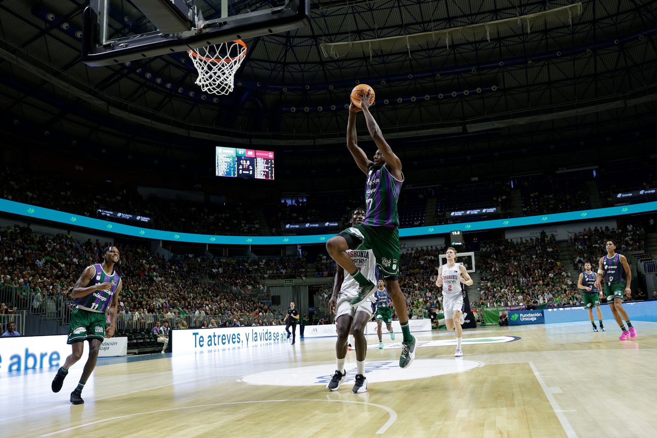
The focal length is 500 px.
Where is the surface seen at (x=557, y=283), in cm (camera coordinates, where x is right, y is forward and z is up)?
(1569, 3397, -439)

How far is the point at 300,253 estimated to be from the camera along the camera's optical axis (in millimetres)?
44594

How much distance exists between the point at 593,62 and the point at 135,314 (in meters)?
32.3

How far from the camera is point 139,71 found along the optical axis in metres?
28.7

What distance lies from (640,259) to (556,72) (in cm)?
1397

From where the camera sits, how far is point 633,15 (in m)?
29.3

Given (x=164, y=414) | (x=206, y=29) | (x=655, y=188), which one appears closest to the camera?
(x=164, y=414)

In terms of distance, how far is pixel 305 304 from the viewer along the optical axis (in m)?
41.2

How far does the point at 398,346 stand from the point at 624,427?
1249cm

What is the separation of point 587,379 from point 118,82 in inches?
1201

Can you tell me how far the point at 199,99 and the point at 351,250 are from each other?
28.8 m

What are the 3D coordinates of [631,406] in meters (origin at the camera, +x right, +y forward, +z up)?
(2.45, 4.01, -1.51)

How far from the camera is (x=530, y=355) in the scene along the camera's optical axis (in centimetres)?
934

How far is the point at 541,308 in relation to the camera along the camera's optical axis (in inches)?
1226

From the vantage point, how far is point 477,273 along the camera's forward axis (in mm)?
38781

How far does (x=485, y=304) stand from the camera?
33.5m

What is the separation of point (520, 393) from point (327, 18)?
90.2 feet

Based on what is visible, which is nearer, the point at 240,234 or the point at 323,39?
the point at 323,39

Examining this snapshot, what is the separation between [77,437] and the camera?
4.00m

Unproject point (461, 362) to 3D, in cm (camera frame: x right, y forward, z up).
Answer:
(232, 866, -251)

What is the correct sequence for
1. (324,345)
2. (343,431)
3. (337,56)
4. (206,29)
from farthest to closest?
(337,56) > (324,345) > (206,29) > (343,431)

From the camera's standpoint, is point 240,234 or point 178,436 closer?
point 178,436

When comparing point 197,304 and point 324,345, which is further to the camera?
point 197,304
